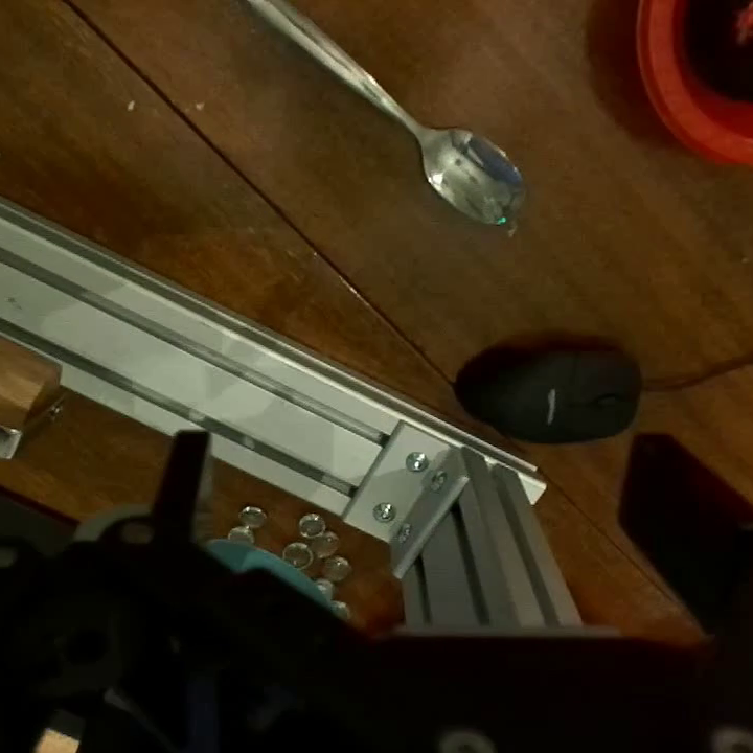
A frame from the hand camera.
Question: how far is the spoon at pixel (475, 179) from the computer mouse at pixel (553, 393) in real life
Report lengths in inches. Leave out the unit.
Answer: 5.3

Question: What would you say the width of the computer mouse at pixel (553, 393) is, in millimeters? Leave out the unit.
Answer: 59

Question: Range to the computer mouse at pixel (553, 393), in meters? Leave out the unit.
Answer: 0.457

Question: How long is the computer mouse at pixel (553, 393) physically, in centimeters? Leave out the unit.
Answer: 10.8

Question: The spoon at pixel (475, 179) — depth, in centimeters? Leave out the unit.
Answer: 42.9

